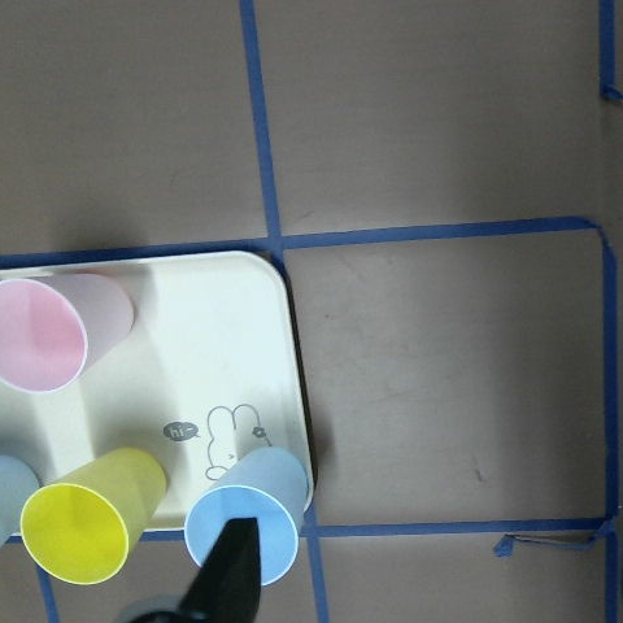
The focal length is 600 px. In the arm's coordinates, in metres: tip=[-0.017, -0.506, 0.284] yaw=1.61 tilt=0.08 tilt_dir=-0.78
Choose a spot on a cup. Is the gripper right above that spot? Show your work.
Cup: pixel (83, 522)
Going straight down, the gripper lands at: (443, 324)
Offset right in the image ~ -0.275 m
Offset up in the image ~ -0.144 m
Image right, in the arm's axes = (cos(yaw), sin(yaw)) = (cos(1.61), sin(1.61)) = (-0.039, 0.999)
Image up, in the arm's axes = (-sin(yaw), cos(yaw)) = (-0.999, -0.039)
Move = offset right * image right + offset up * image up = -0.275 * (-0.039, 0.999) + (-0.144) * (-0.999, -0.039) = (0.155, -0.269) m
New position = tip + move = (-0.017, -0.506) + (0.155, -0.269) = (0.138, -0.775) m
Length of the move = sqrt(0.155**2 + (-0.269)**2) = 0.310 m
Lined up (within 0.02 m)? 0.310 >= 0.02, so no
